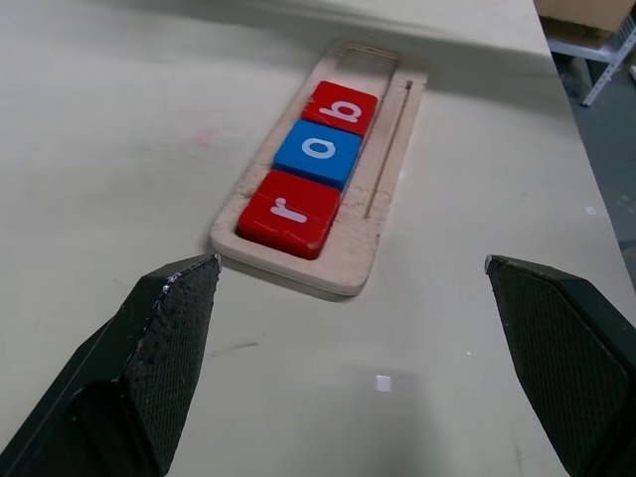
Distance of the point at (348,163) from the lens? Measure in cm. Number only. 17.2
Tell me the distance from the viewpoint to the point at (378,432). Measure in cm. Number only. 11.8
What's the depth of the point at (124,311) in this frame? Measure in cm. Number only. 6.7
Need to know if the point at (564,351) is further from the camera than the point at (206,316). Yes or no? no
